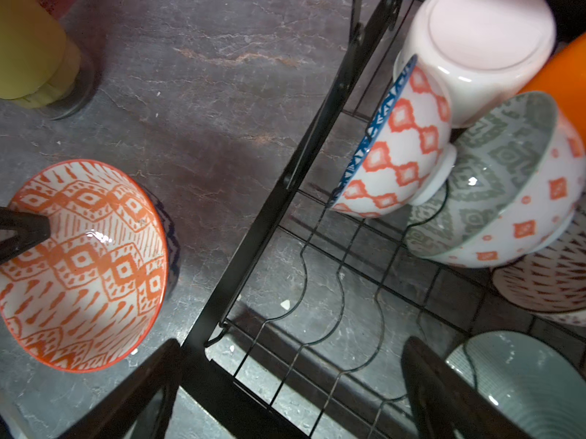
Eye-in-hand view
- Can you tell if the surface at column 360, row 280 is closer to the camera than the surface at column 119, row 153?
- Yes
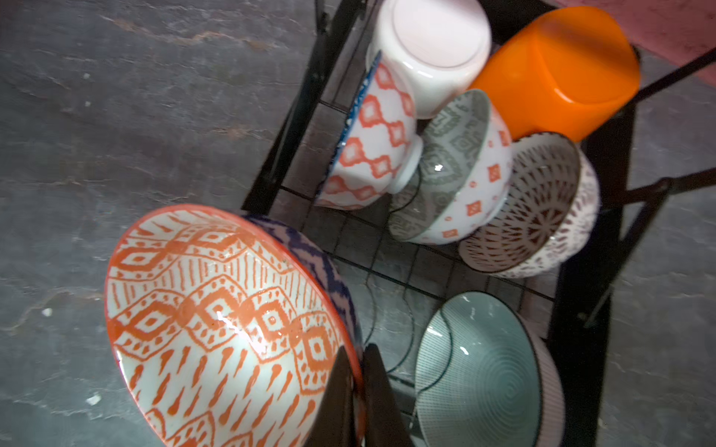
- Can you tell if the surface at column 142, row 419 is closer to the camera than the surface at column 79, row 75?
- Yes
